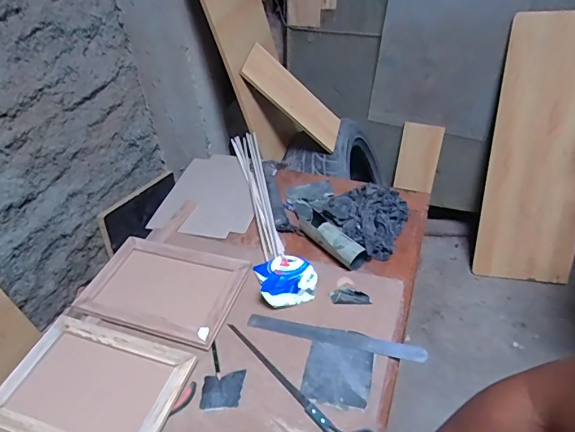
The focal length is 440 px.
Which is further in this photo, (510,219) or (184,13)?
(510,219)

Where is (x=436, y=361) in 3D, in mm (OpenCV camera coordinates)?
(542, 528, 1600)

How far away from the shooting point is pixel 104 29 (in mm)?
1176

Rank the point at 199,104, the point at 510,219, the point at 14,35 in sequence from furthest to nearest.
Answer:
the point at 510,219 > the point at 199,104 > the point at 14,35

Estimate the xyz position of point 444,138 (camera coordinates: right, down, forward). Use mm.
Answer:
(626, -308, 1754)

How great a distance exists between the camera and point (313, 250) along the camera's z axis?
0.974m

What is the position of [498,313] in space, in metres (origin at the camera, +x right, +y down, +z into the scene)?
(0.811, 0.375, 1.688)

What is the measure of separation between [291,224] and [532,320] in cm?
115.9

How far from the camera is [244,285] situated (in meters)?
0.873

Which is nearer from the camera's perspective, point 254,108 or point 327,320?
point 327,320

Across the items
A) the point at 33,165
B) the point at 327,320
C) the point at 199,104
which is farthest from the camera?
the point at 199,104

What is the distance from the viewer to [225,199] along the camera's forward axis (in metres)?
1.268

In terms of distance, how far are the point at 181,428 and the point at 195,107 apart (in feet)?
3.074

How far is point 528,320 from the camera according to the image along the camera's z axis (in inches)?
64.65

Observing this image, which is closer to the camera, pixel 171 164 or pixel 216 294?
pixel 216 294

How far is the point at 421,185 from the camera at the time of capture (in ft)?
6.123

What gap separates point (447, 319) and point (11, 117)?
1.548 metres

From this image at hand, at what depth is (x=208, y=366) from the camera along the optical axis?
2.530 ft

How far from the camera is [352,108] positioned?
1.771 metres

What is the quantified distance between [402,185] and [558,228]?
641 millimetres

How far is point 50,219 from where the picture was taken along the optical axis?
1.137 metres

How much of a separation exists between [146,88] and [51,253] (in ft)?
1.822

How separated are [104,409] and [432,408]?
1.180 m
